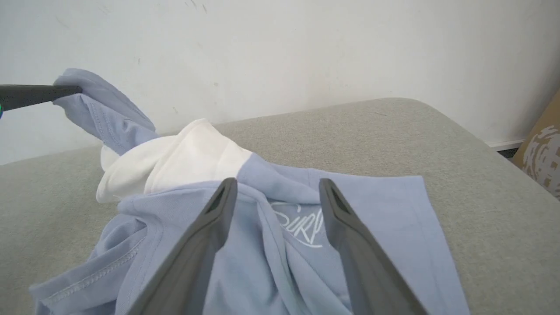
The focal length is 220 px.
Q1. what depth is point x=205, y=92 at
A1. 53.6 centimetres

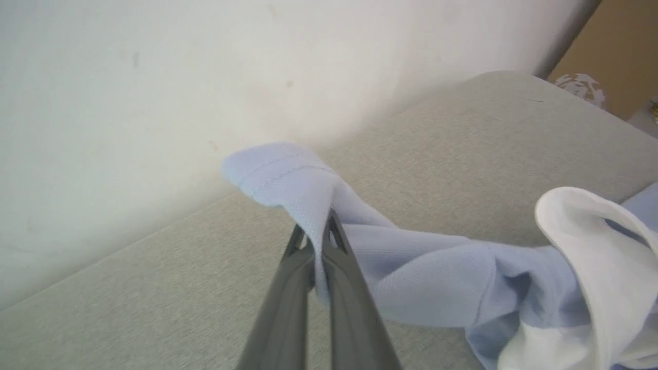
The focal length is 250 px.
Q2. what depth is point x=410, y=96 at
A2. 47.4 centimetres

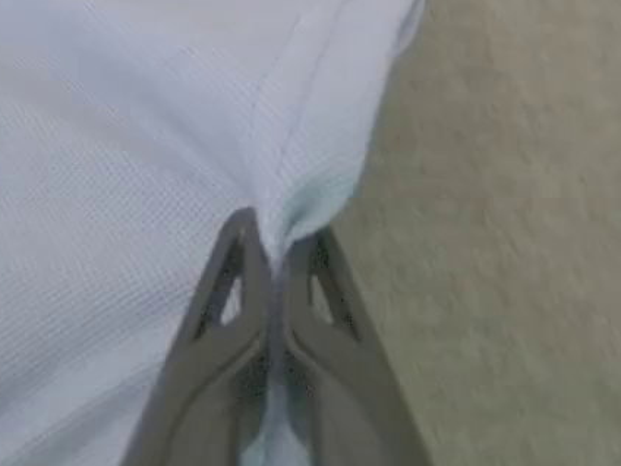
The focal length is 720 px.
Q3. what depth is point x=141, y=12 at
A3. 14.5 centimetres

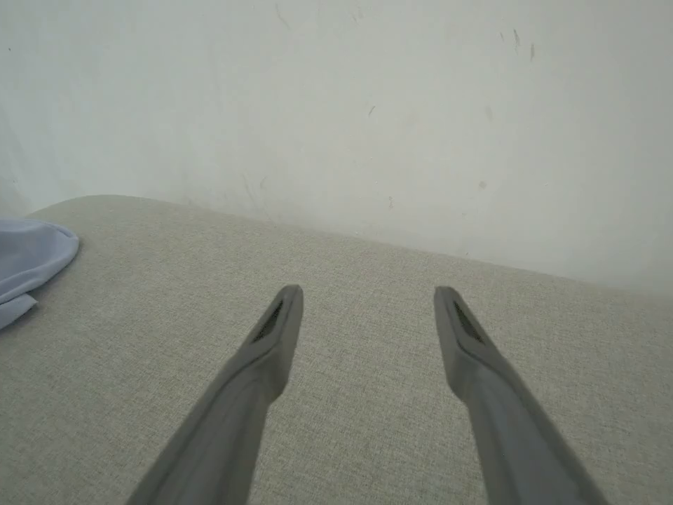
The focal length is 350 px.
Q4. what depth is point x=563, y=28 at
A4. 31.3 centimetres

